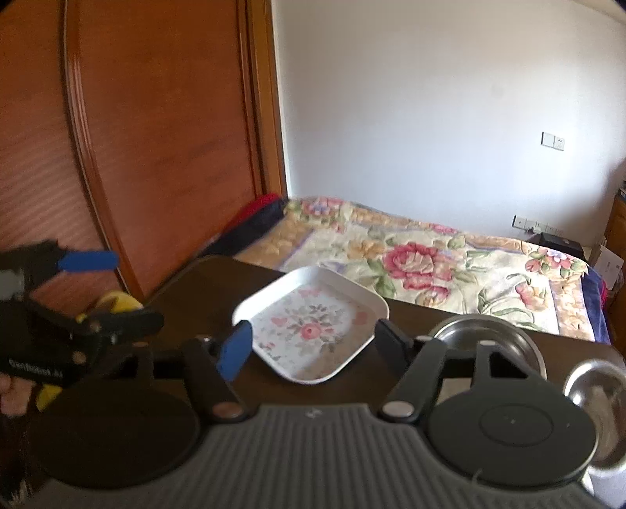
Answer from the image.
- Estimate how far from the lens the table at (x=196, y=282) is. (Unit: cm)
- 38.1cm
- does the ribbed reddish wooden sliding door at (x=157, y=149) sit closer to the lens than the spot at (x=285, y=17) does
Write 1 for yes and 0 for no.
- 1
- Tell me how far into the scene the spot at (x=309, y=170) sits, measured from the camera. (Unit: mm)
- 2115mm
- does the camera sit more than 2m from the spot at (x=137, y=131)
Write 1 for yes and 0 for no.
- 0
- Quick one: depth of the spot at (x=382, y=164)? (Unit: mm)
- 1821mm
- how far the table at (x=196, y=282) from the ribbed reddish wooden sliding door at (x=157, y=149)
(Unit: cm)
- 54.9cm
